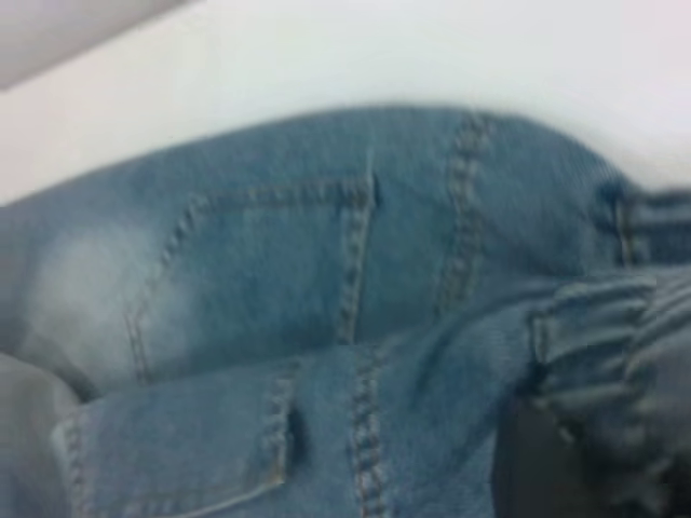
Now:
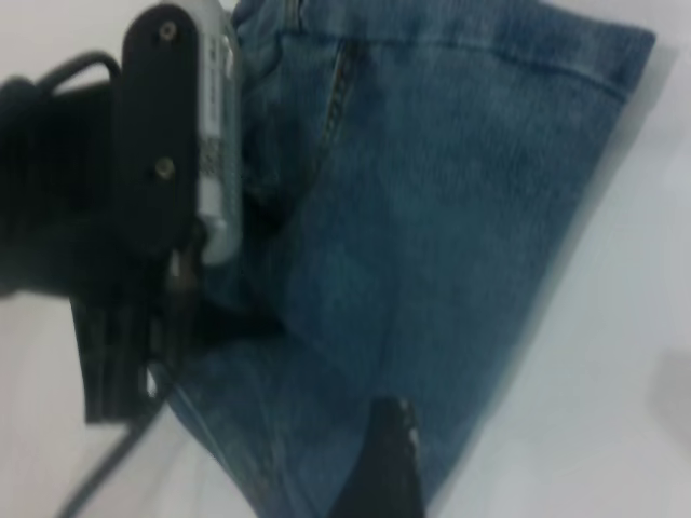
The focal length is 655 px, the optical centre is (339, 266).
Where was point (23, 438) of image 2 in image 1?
out of view
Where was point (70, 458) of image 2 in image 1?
out of view
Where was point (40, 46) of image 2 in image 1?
out of view
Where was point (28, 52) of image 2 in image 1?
out of view
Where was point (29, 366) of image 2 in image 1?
out of view
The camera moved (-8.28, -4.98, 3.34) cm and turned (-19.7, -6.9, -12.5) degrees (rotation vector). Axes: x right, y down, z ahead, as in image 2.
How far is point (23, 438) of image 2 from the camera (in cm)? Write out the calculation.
Same point in image 1: out of view, so can't triangulate
Depth by eye ~ 54.1 cm
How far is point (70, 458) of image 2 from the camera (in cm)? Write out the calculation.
Same point in image 1: out of view, so can't triangulate
Depth by eye ~ 48.5 cm
